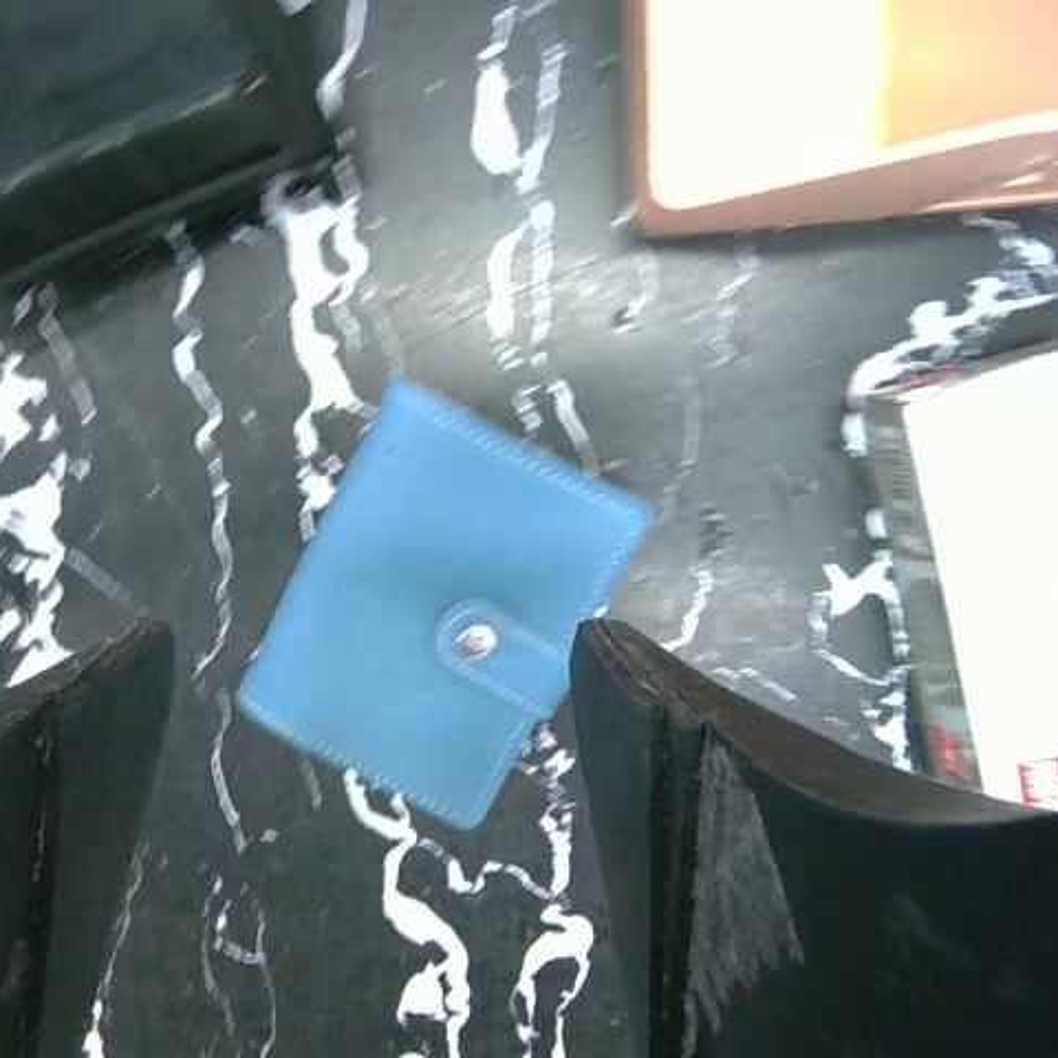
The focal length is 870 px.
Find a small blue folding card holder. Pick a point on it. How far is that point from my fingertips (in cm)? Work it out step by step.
Where the fingertips would meet: at (370, 635), depth ≈ 14.9 cm
Small blue folding card holder: at (408, 666), depth ≈ 23.6 cm
Forward = object depth − fingertip depth = 23.6 − 14.9 = 8.7 cm
Right of the fingertips ≈ 0.6 cm
Down from the fingertips ≈ 1.8 cm
Total distance = √(forward² + right² + down²) = √(8.7² + 0.6² + 1.8²) = 8.9 cm
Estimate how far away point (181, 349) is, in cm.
24.6
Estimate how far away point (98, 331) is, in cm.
24.8
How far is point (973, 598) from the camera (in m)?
0.202
